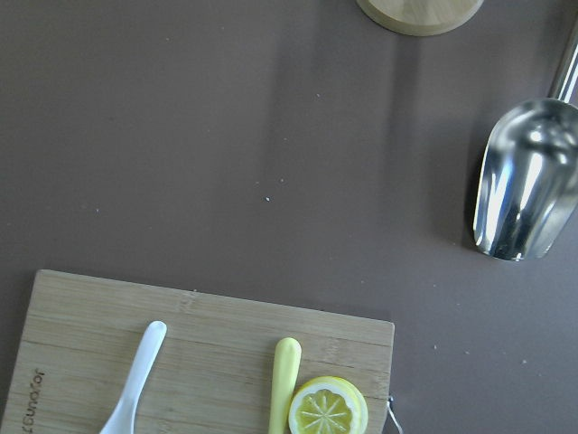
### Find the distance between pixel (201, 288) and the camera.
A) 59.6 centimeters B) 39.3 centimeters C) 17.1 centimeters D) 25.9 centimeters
B)

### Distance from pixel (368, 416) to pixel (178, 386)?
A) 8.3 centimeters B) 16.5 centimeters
B)

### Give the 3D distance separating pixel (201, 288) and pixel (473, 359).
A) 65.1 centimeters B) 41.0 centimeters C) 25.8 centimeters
C)

